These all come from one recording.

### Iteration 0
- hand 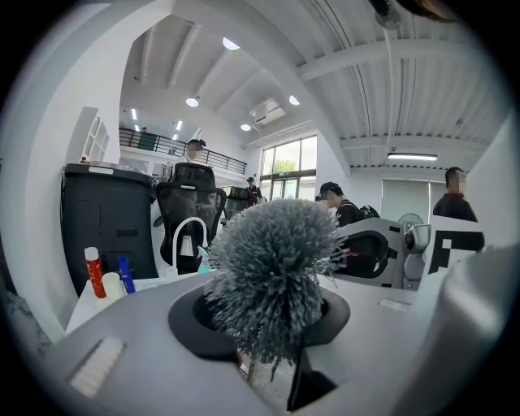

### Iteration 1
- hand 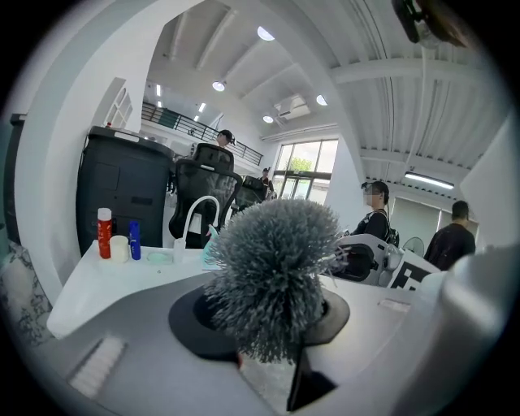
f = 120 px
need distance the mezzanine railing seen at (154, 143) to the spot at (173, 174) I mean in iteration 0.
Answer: 16.9 feet.
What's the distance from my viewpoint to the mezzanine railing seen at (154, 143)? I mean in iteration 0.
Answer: 12.1 feet.
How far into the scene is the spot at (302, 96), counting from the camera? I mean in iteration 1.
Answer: 11.4 feet.
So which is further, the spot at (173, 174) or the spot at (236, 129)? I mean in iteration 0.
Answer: The spot at (236, 129).
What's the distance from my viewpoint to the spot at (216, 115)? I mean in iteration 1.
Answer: 15.1 feet.
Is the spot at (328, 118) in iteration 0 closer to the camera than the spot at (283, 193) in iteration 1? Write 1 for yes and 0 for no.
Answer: 1
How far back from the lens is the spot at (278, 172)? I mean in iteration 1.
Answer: 19.4 feet.
